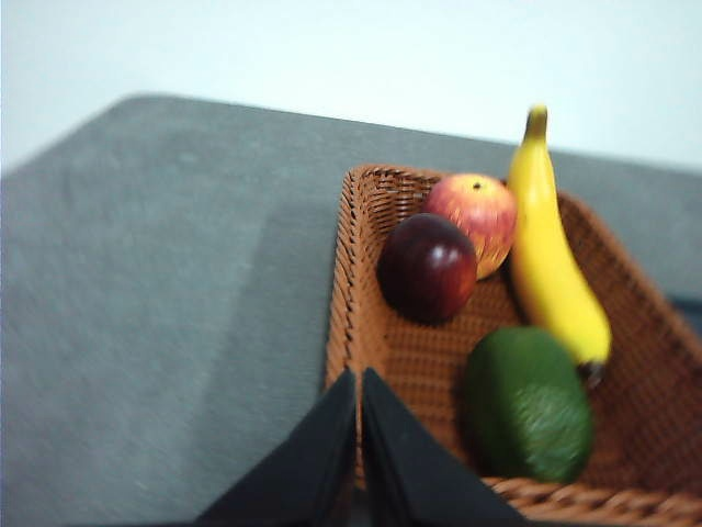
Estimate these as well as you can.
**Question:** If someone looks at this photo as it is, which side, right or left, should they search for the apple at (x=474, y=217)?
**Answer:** right

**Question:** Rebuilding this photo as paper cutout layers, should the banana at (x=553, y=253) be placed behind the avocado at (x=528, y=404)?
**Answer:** yes

